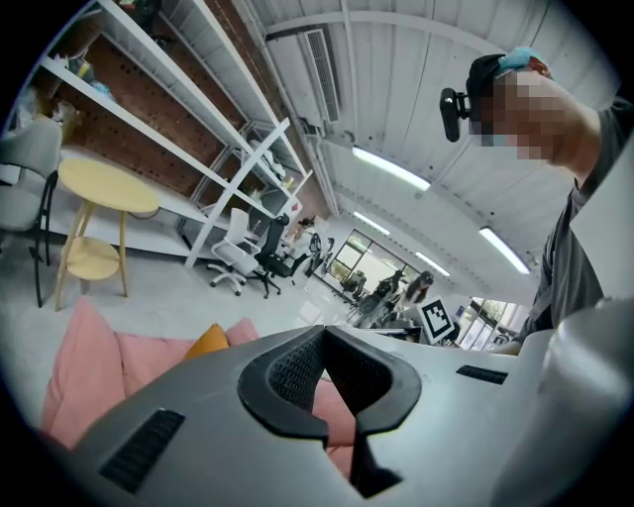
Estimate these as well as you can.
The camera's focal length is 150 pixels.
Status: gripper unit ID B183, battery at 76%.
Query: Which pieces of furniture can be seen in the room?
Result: Chairs, a round table, shelves and a pink sofa
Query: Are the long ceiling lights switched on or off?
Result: Switched on
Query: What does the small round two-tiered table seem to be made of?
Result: Light-coloured wood
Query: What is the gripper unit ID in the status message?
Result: The gripper unit ID is B183.
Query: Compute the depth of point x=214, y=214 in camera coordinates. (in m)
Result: 1.37 m
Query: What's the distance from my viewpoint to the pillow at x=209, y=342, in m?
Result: 0.38 m
